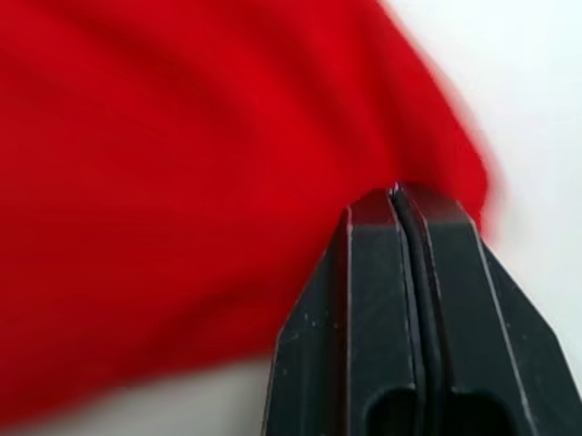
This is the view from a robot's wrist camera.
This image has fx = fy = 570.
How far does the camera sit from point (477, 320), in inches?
2.4 inches.
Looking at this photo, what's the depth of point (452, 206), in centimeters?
8.4 centimeters.
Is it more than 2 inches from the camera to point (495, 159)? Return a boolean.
True
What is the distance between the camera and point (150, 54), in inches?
4.5 inches.
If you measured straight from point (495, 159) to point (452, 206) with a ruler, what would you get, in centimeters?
2.4 centimeters.
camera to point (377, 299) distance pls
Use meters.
0.064 meters.
